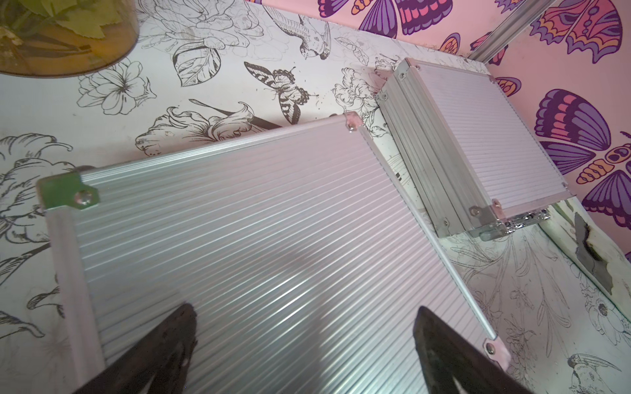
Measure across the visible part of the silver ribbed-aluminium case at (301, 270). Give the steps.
Real size: about 21.2 cm
Edge pixels: (66, 322), (437, 241)
Apparent size = sqrt((437 - 66)^2 + (322 - 241)^2) = 380 px
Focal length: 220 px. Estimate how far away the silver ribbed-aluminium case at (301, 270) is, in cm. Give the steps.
Distance = focal length * real size / apparent size = 220 * 21.2 / 380 = 12.3 cm
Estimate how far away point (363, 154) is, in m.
0.178
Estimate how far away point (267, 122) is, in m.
0.238
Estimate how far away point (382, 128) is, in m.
0.308
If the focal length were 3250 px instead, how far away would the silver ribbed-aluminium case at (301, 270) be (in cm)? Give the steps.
Distance = focal length * real size / apparent size = 3250 * 21.2 / 380 = 181.3 cm
